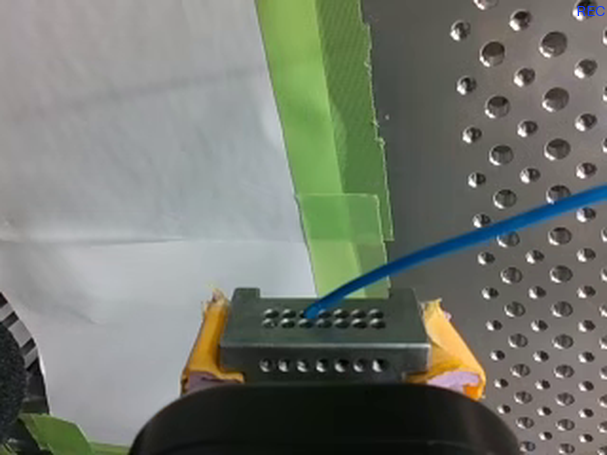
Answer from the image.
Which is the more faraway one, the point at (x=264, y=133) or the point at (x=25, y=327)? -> Of the point at (x=264, y=133) and the point at (x=25, y=327), the one farther from the camera is the point at (x=25, y=327).
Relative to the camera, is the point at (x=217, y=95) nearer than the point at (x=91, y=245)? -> yes
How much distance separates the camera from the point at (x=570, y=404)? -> From where the picture was taken, the point at (x=570, y=404) is about 29.0 cm away.
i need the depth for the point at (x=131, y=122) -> The distance from the camera to the point at (x=131, y=122) is 28.4 cm.
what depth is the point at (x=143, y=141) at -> The point at (x=143, y=141) appears at a camera distance of 28.8 cm.
